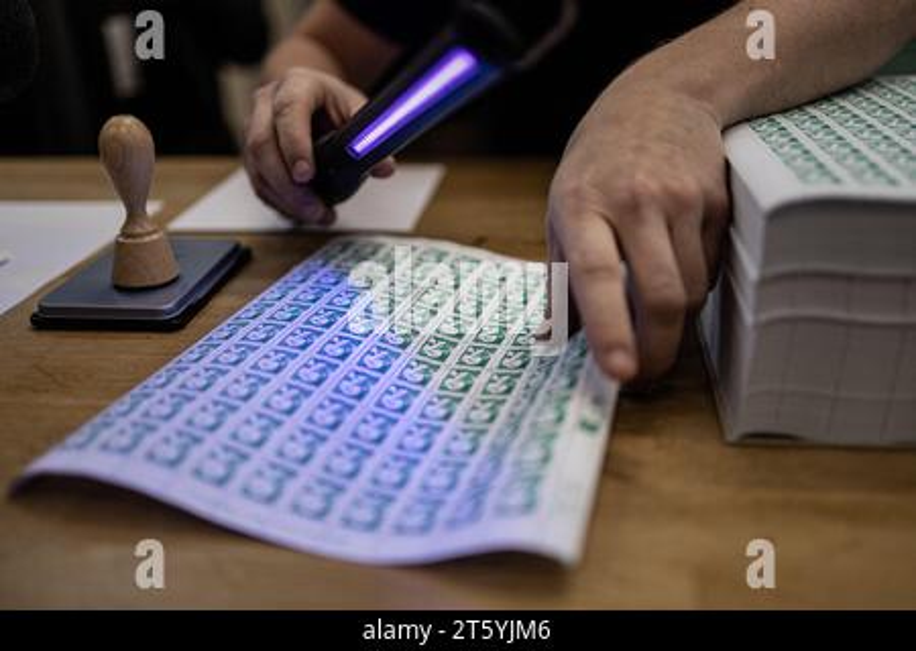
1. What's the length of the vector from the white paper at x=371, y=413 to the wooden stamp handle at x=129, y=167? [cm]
Somewhere around 23.1 cm.
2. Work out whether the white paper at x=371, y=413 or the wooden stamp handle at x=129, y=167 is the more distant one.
Looks like the wooden stamp handle.
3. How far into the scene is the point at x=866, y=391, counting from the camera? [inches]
Maybe 23.2 in.
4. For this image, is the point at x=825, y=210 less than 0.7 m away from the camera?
yes
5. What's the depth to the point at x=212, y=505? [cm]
55.2 cm.
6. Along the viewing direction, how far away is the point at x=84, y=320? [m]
Its depth is about 0.734 m.
